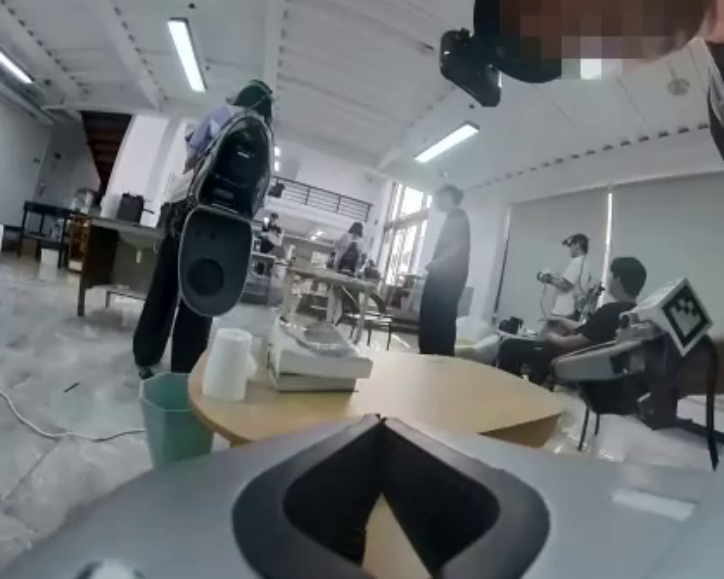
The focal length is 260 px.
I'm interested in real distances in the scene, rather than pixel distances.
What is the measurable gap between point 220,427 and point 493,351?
3.29 metres

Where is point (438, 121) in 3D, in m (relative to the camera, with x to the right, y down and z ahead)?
(0.973, -2.209, 2.990)

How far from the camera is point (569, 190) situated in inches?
115.60

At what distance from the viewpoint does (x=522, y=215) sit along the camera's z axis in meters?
3.85

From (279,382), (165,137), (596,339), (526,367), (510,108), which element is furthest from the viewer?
(165,137)

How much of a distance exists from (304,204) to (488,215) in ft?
13.15

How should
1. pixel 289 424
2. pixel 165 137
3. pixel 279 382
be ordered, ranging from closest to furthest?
pixel 289 424 < pixel 279 382 < pixel 165 137

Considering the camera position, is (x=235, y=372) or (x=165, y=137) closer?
(x=235, y=372)

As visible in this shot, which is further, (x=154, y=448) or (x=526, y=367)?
(x=526, y=367)

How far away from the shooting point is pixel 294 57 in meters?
2.28

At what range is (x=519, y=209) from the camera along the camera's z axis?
393.4 centimetres

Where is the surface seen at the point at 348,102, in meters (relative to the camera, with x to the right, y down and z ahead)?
(-0.204, -2.441, 2.991)

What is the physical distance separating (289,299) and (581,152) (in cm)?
400.3

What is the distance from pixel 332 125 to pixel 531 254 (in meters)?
3.71

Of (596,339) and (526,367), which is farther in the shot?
(526,367)

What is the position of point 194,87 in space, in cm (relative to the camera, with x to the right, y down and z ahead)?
(-205.3, -243.7, 239.8)

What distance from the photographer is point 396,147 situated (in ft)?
12.09

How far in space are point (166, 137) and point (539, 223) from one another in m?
6.01

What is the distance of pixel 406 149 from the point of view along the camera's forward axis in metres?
3.72

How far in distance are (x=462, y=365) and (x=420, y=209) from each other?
4941 millimetres

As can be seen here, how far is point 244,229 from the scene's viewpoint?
3.639 ft

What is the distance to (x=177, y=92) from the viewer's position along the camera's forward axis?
9.670ft

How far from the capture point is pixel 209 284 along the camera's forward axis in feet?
3.47
